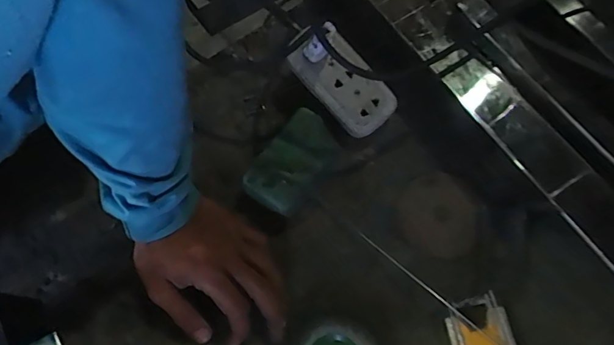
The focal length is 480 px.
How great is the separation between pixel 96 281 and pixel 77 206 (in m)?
0.078

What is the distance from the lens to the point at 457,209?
45.1cm

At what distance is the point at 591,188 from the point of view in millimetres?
400

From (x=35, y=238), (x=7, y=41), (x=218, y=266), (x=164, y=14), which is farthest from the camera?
(x=35, y=238)

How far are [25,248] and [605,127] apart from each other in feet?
1.763

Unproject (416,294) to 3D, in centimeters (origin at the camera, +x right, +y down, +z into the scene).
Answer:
(9.6, 10.7, 42.3)

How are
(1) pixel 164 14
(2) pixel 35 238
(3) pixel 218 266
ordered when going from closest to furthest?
(1) pixel 164 14, (3) pixel 218 266, (2) pixel 35 238

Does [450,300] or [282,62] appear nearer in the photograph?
[450,300]

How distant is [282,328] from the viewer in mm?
422

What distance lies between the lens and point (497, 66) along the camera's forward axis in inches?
17.50

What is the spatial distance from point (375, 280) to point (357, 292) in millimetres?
20

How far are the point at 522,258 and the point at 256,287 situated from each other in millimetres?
232

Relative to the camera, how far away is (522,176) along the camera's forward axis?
422mm

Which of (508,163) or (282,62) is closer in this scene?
(508,163)

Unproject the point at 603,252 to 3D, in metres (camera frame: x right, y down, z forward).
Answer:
(0.235, 0.063, 0.380)

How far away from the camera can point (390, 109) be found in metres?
0.475

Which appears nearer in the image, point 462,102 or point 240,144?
point 462,102

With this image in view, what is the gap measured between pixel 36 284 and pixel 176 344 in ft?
0.481

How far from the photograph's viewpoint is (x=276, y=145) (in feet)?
1.491

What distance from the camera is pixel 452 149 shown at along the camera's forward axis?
49.3cm

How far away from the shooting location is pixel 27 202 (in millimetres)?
475

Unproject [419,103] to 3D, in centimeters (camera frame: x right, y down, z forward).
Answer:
(11.5, -7.0, 49.3)

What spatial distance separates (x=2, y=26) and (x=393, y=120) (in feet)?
1.174
